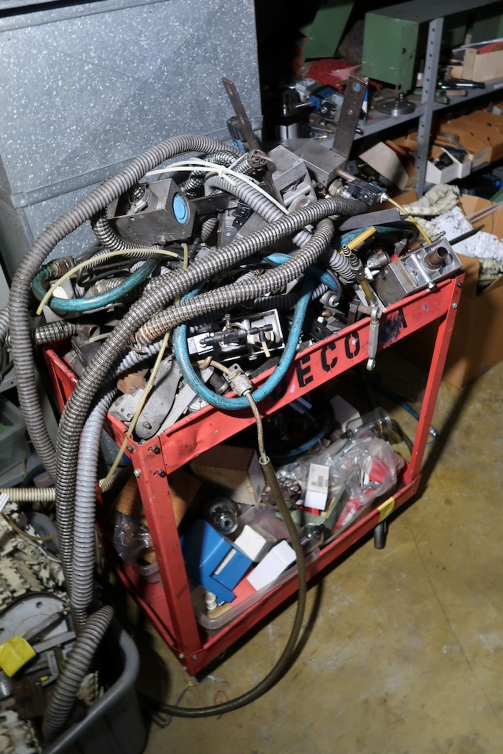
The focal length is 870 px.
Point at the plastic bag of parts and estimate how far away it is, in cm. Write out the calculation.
Pixel: (366, 476)
Endpoints: (336, 535), (384, 440)
Apparent size = sqrt((384 - 336)^2 + (535 - 440)^2) = 106 px
Actual size: about 24.5 cm
Distance from the camera = focal length * actual size / apparent size = 870 * 24.5 / 106 = 201.1 cm
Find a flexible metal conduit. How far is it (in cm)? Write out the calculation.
Pixel: (48, 246)
Endpoints: (24, 418), (172, 137)
Apparent size = sqrt((172 - 24)^2 + (418 - 137)^2) = 318 px
Actual size: about 53.6 cm
Distance from the camera = focal length * actual size / apparent size = 870 * 53.6 / 318 = 146.6 cm
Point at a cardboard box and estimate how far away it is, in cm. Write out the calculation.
Pixel: (176, 492)
Endpoints: (114, 506), (200, 486)
Apparent size = sqrt((200 - 114)^2 + (506 - 486)^2) = 88 px
Actual size: about 17.9 cm
Distance from the camera = focal length * actual size / apparent size = 870 * 17.9 / 88 = 177.0 cm
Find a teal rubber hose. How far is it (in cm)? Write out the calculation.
Pixel: (269, 381)
Endpoints: (188, 384), (301, 330)
Apparent size = sqrt((301 - 188)^2 + (384 - 330)^2) = 125 px
Actual size: about 20.5 cm
Distance from the camera = focal length * actual size / apparent size = 870 * 20.5 / 125 = 142.7 cm
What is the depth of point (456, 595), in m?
1.95
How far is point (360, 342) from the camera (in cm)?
159.8
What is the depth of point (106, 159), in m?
1.74
